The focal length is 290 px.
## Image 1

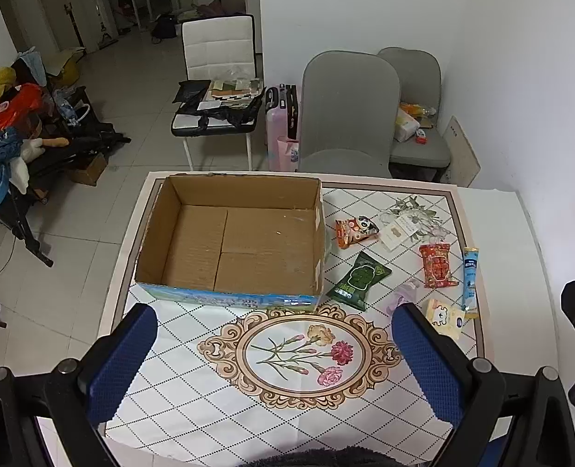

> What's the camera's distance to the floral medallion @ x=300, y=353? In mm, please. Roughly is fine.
507
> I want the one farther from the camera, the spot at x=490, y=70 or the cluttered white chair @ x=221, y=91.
cluttered white chair @ x=221, y=91
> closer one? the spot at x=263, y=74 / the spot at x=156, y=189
spot at x=156, y=189
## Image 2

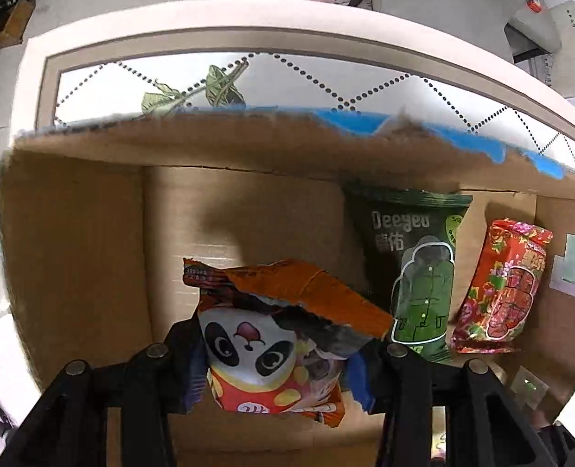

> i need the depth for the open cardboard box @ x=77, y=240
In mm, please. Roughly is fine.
85
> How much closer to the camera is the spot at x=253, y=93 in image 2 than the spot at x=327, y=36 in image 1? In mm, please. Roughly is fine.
974
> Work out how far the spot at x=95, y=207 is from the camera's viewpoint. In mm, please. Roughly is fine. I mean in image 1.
1531
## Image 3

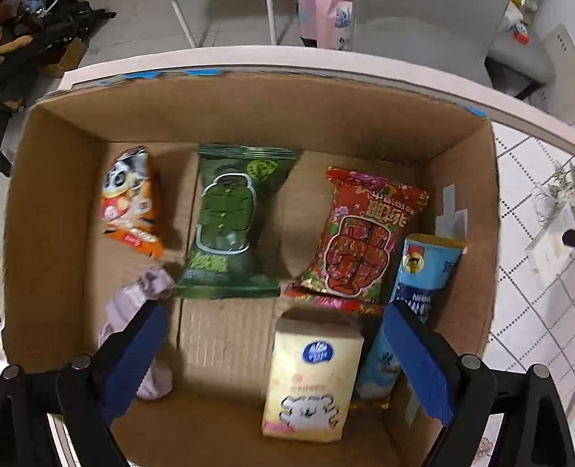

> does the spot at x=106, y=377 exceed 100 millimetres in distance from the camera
no
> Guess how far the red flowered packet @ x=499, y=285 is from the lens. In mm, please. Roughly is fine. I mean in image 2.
162
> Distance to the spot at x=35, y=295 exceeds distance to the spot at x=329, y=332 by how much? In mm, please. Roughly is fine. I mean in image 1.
668
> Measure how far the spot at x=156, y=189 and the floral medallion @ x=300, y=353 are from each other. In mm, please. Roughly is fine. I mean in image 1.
546
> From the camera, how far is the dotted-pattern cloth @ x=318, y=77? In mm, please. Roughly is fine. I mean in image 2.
157
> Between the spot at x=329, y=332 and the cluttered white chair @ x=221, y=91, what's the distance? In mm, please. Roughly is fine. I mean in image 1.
1325
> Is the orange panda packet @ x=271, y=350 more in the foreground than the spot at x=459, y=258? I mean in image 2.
yes
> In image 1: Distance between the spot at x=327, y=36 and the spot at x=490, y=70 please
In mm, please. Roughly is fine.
783
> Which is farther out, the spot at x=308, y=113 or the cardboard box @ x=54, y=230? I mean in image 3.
cardboard box @ x=54, y=230
